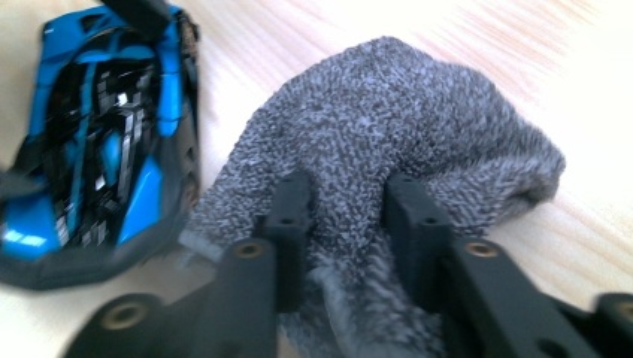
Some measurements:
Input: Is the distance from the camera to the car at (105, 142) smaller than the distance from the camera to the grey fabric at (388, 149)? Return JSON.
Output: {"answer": false}
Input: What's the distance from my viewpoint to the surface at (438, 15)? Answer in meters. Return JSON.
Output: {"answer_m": 0.195}
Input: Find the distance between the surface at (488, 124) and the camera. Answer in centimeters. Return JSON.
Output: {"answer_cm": 9.5}
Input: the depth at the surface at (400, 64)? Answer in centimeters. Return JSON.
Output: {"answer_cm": 9.9}
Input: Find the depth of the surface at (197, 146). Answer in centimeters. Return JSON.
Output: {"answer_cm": 14.8}
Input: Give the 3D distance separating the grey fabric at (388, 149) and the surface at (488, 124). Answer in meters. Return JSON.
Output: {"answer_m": 0.033}
